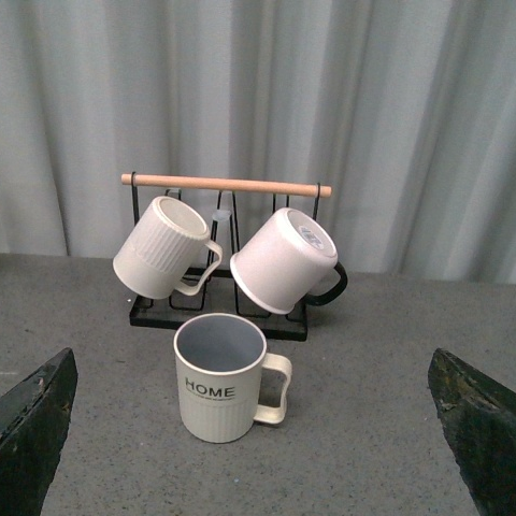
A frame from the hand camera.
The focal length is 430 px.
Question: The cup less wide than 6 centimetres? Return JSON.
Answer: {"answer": false}

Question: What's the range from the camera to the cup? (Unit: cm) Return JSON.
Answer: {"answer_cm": 36.3}

